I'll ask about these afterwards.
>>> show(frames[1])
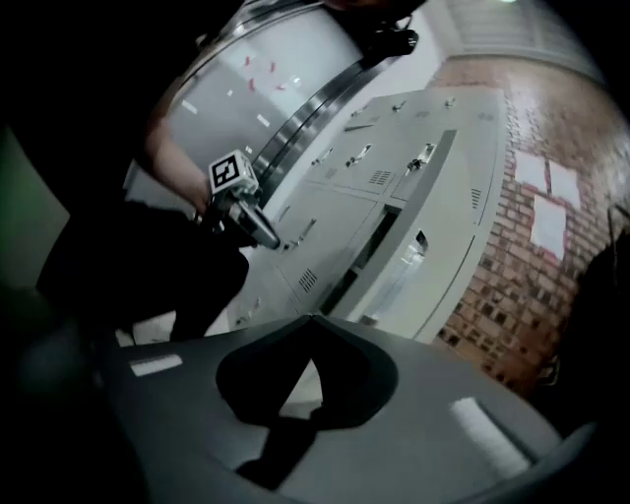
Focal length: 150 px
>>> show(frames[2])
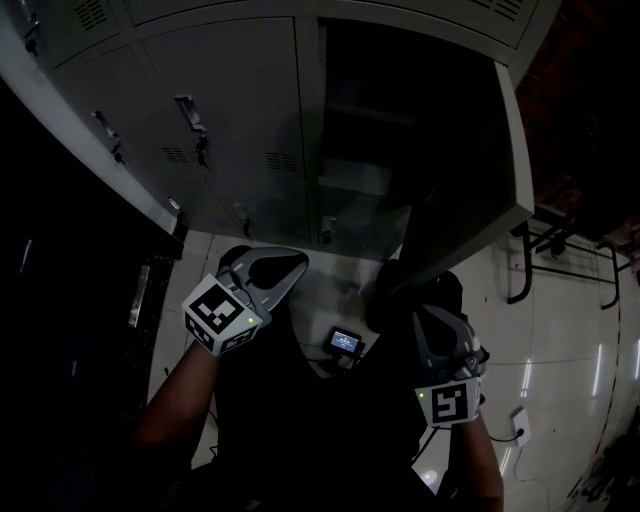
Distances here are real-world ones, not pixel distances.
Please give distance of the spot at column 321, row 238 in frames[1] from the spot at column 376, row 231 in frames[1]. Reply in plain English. About 0.210 m, straight-line.
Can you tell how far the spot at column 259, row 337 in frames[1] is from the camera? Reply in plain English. Depth: 0.066 m.
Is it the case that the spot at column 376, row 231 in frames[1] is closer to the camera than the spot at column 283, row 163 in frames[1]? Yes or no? yes
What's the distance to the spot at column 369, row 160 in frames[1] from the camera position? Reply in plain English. Estimated at 0.530 m.
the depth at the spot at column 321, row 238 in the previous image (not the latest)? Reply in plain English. 0.557 m from the camera.
